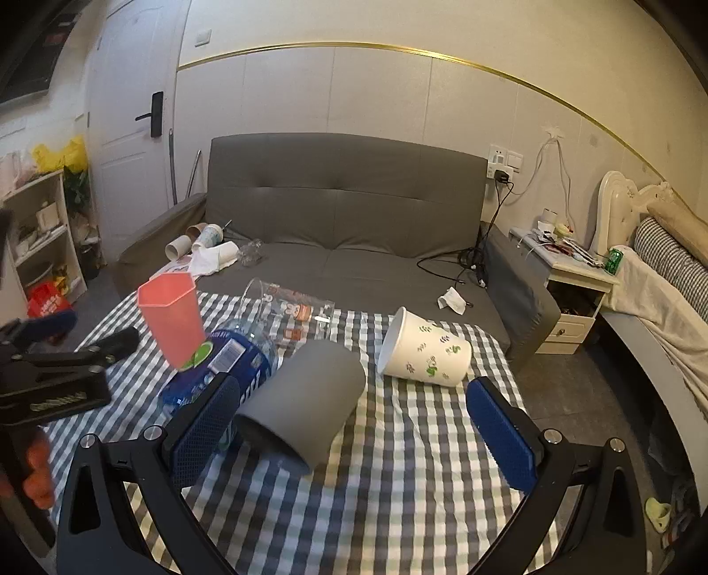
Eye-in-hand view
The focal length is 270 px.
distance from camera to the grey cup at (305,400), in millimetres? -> From the lens, the grey cup at (305,400) is about 175mm away.
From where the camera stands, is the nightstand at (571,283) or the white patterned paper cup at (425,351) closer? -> Comparing the nightstand at (571,283) with the white patterned paper cup at (425,351), the nearer to the camera is the white patterned paper cup.
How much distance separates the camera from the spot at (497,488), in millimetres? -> Measured from the camera, the spot at (497,488) is 171mm away.
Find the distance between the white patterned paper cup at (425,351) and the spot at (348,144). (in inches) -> The white patterned paper cup at (425,351) and the spot at (348,144) are 36.3in apart.
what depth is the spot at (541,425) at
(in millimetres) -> The z-distance from the camera to the spot at (541,425) is 735mm.
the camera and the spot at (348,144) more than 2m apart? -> no
